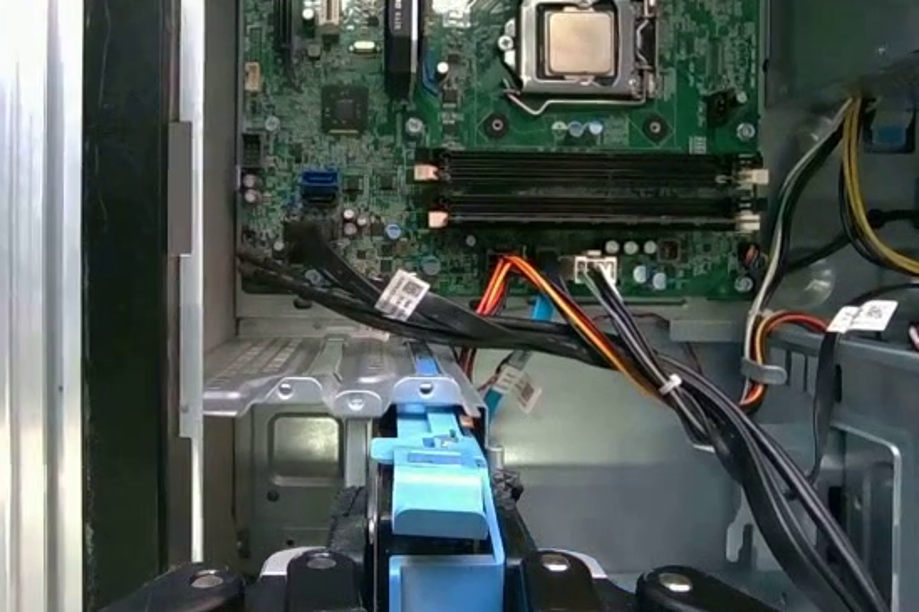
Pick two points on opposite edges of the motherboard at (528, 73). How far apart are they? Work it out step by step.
True size ≈ 24.4 cm
Endpoints: (244, 73), (760, 73)
Apparent size = 760 − 244 = 516 px
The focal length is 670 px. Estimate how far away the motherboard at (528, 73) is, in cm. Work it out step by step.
Distance from the camera = focal length × true size ÷ apparent size = 670 × 24.4 ÷ 516 = 31.7 cm
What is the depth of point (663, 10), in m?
0.311
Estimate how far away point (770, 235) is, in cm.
31.5
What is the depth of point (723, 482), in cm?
33.3
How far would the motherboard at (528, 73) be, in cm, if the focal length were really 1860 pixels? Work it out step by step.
Distance from the camera = focal length × true size ÷ apparent size = 1860 × 24.4 ÷ 516 = 88.0 cm
